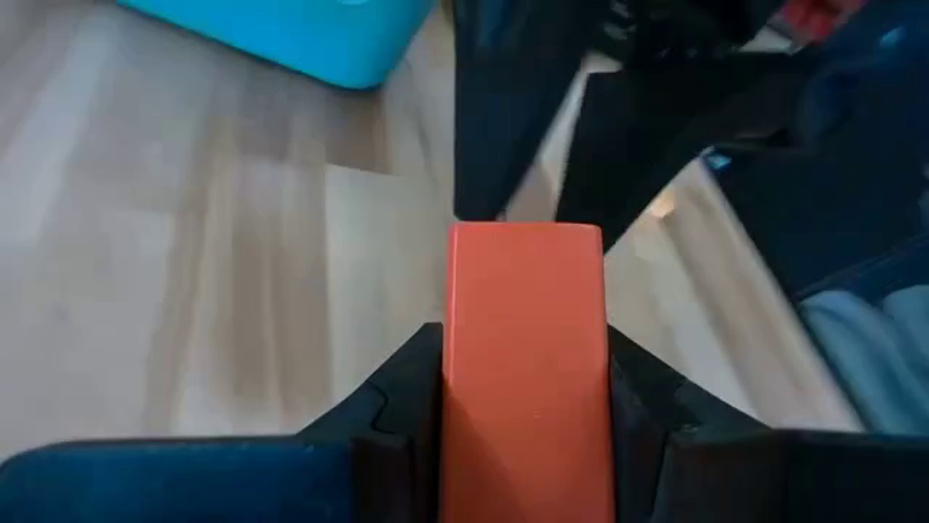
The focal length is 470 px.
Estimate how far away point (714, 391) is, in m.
0.24
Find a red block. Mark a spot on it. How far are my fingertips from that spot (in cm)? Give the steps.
Where the fingertips would meet: pixel (511, 348), depth ≈ 11.0 cm
Red block: pixel (524, 362), depth ≈ 8.2 cm
Forward = object depth - fingertip depth = 8.2 - 11.0 = -2.8 cm
Right of the fingertips ≈ 0.0 cm
Down from the fingertips ≈ -0.2 cm
Distance = √(forward² + right² + down²) = √((-2.8)² + 0.0² + (-0.2)²) = 2.8 cm
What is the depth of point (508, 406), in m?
0.08
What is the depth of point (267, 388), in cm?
14.8
